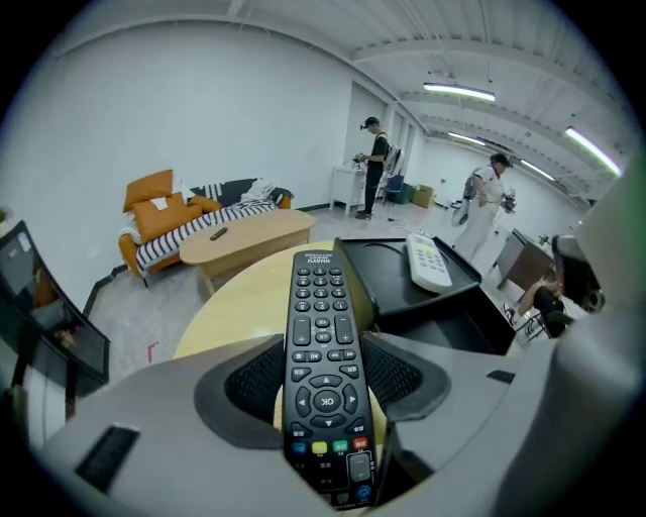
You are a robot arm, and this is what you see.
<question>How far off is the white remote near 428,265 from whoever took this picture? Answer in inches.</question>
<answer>Around 7.3 in</answer>
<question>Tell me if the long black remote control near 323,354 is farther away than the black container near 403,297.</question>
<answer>No</answer>
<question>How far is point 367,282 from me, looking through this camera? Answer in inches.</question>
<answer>Around 6.7 in</answer>
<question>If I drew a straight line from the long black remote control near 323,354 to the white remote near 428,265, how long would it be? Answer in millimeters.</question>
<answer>Around 185 mm</answer>
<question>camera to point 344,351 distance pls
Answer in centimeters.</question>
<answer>Around 8.4 cm</answer>
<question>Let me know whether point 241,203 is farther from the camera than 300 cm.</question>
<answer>No</answer>
